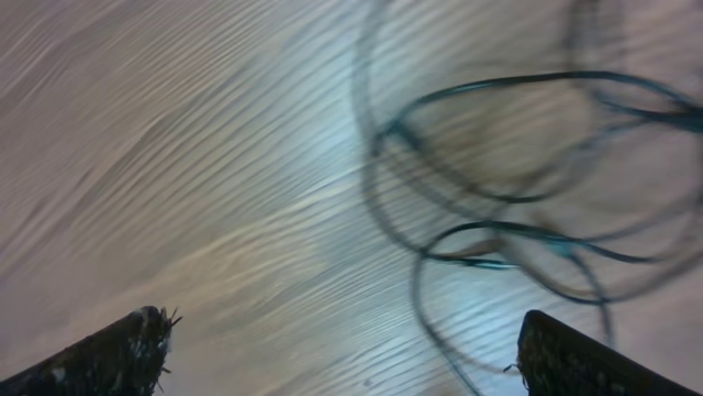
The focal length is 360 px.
Q1. how far is the surface at <588, 128> from the surface at <326, 24> in real life
Write numbers in words.
A1. Nine inches.

Q2. What's the camera depth reading for the surface at <558, 281>? Write numbers in words.
A2. Twelve inches.

Q3. How far back from the surface at <326, 24> is the surface at <180, 163> along the optical axis? Write numbers in words.
A3. Two inches.

Q4. delta depth the surface at <179, 354> vs the surface at <588, 128>? Write numbers in words.
A4. Four inches.

